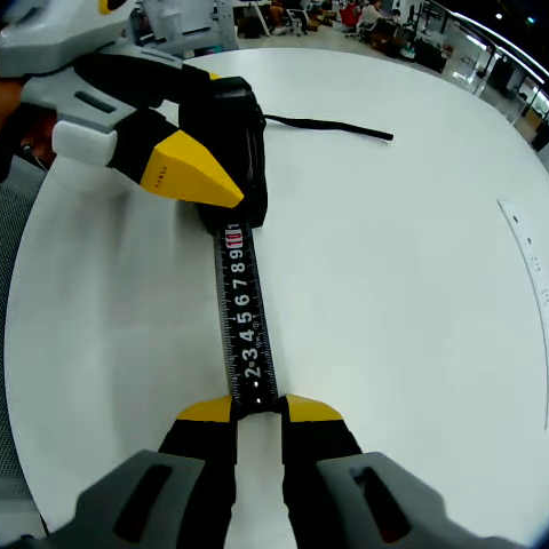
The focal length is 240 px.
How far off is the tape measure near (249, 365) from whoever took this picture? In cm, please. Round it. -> 11
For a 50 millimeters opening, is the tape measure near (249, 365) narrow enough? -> yes
